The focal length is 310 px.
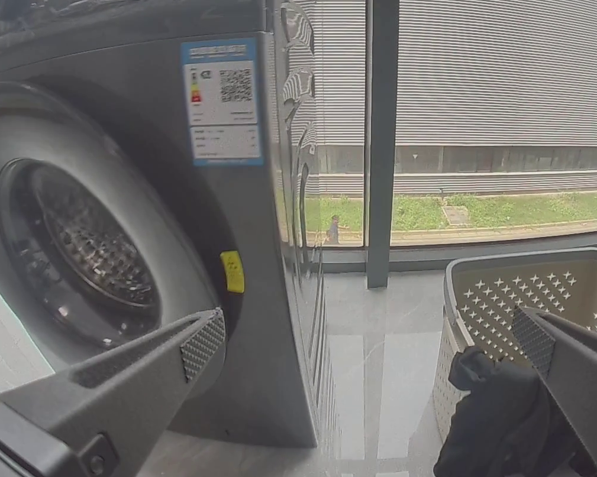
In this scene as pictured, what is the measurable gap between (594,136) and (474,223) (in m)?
0.570

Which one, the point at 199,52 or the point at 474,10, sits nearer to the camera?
the point at 199,52

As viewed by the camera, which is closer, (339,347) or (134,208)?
(134,208)

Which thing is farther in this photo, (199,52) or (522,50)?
(522,50)

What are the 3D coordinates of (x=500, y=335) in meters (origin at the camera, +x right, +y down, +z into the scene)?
(0.427, 0.238, 0.592)

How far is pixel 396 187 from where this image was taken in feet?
3.133

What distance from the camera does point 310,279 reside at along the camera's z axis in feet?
1.772

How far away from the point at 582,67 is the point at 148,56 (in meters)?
1.183

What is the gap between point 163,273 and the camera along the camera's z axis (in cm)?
31.7

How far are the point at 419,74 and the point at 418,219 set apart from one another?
1.615ft

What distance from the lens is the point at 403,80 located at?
2.515 ft

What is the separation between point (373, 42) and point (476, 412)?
73.3 centimetres

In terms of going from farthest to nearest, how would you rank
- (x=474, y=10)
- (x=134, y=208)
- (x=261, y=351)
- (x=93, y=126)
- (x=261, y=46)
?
1. (x=474, y=10)
2. (x=261, y=351)
3. (x=134, y=208)
4. (x=93, y=126)
5. (x=261, y=46)

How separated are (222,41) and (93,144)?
5.88 inches

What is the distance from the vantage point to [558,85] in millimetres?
672

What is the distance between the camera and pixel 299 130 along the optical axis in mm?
389

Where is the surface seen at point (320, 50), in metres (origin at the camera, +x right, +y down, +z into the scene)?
(0.046, -0.518, 0.748)

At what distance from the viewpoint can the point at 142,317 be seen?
0.489 m

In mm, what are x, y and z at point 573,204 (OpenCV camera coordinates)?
(1044, -71, 892)

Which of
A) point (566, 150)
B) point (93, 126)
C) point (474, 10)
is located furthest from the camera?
point (566, 150)

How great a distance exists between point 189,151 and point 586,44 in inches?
46.28

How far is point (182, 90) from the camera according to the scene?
24.1cm

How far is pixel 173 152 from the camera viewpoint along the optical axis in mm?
275
